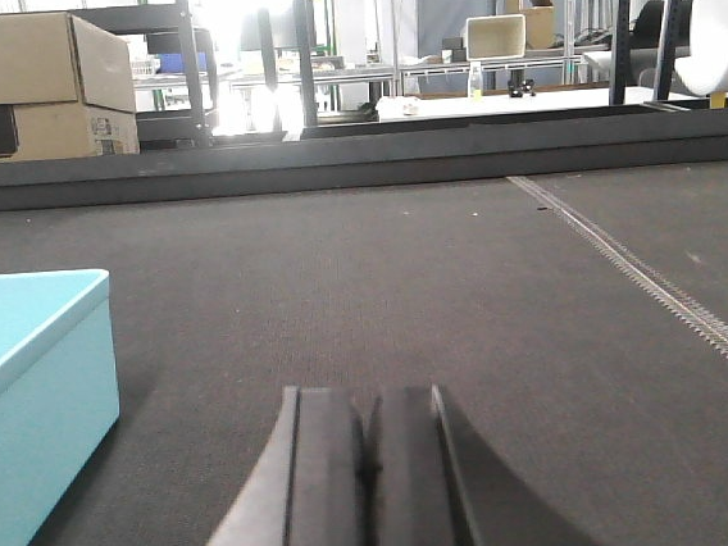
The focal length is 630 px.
Which of the spot at <544, 145> and the spot at <667, 256> is at the front, depth-wise?
[A] the spot at <667, 256>
[B] the spot at <544, 145>
[A] the spot at <667, 256>

As seen in the photo, which lies farther from the camera: the spot at <656, 182> or the spot at <98, 527>?
[A] the spot at <656, 182>
[B] the spot at <98, 527>
[A] the spot at <656, 182>

Can you tell how far the spot at <464, 501> is from the camera?
[A] 30.4cm
[B] 8.2cm
[C] 58.5cm
[D] 15.8cm
[B] 8.2cm

From this vantage point, how far off is the spot at <159, 396>?
[A] 22.3cm
[B] 91.6cm
[C] 45.2cm
[D] 11.0cm
[C] 45.2cm

Any idea how far the spot at <464, 501> is from the spot at <159, 396>?
[A] 24.1cm
[B] 68.3cm
[C] 40.6cm
[D] 14.3cm
[C] 40.6cm

